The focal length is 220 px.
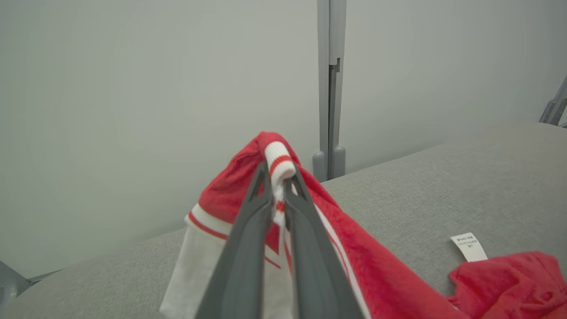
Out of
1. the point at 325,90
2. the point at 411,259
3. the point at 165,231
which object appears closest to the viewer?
the point at 411,259

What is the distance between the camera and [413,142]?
2.476 feet

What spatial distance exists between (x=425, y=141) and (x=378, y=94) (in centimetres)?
31.3

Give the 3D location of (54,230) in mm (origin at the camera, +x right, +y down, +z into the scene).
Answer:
(-597, 199, 533)

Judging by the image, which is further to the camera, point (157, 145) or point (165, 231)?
point (165, 231)

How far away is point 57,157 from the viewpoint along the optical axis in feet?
1.48

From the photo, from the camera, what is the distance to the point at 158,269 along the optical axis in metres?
0.28

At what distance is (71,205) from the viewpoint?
1.687ft

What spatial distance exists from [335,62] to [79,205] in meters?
0.73

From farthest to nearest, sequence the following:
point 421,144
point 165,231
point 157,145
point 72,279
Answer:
point 421,144 → point 165,231 → point 157,145 → point 72,279

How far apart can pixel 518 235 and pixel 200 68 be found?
0.56 metres

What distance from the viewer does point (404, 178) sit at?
0.36 metres

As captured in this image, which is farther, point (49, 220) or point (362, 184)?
point (49, 220)

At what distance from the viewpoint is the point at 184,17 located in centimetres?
39.9

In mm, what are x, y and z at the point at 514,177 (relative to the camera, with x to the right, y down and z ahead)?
(355, 37, 319)

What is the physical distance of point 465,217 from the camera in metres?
0.27

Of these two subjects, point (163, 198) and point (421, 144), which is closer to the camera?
point (163, 198)

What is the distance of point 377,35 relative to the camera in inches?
20.65

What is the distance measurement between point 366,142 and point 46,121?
79.2cm

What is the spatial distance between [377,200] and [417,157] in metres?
0.16

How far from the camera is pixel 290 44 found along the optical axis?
47.8cm

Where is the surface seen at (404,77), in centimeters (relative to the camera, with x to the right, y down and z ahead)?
(34.0, -21.5, 60.9)

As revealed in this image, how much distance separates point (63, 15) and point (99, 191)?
380mm
